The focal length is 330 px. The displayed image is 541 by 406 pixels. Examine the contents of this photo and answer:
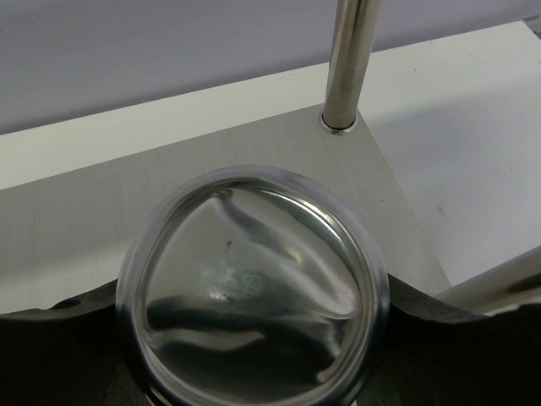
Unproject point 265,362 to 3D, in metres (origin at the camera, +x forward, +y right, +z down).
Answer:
(0.078, -0.003, 0.038)

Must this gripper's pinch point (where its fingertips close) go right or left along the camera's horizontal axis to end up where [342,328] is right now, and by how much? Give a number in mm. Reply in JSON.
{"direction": "right", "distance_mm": 21}

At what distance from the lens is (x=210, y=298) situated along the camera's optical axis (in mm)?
78

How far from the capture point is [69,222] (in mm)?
230

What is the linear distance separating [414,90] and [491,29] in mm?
146

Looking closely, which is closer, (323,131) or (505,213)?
(323,131)

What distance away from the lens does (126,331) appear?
7.1cm

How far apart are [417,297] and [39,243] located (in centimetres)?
24.3

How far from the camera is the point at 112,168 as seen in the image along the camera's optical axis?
0.814 feet

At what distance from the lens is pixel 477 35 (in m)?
0.39

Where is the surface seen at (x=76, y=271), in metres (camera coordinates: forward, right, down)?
(0.214, -0.131, 0.046)

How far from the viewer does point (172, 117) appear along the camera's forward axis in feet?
1.14

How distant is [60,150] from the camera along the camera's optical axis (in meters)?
0.33

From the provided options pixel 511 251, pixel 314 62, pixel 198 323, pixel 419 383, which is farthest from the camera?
pixel 314 62

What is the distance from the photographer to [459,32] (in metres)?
0.41

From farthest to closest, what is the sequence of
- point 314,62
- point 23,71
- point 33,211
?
point 314,62
point 23,71
point 33,211

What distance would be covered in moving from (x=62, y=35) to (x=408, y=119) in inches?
13.08

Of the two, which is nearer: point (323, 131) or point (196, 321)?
point (196, 321)

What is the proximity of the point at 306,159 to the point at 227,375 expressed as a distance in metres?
0.19

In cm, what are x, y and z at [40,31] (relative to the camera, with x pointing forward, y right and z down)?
(28.0, -20.1, -14.4)

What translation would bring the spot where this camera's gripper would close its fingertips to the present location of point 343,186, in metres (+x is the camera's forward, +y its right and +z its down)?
(0.085, 0.052, -0.029)

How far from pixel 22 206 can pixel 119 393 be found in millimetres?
223

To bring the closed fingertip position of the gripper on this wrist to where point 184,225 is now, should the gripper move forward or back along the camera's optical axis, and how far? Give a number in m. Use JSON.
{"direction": "back", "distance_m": 0.066}

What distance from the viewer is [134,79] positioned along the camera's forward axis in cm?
34.5

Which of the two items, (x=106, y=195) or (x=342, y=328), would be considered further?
(x=106, y=195)

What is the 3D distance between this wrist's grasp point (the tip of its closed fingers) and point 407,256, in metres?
0.11

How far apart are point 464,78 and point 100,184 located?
1.239 ft
